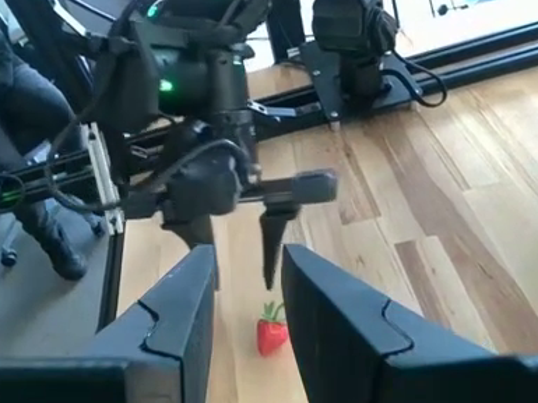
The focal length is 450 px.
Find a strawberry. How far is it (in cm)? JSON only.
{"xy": [273, 335], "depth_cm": 42.9}
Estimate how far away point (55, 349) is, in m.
1.471
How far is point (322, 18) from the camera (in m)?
0.548
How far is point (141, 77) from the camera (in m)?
0.308
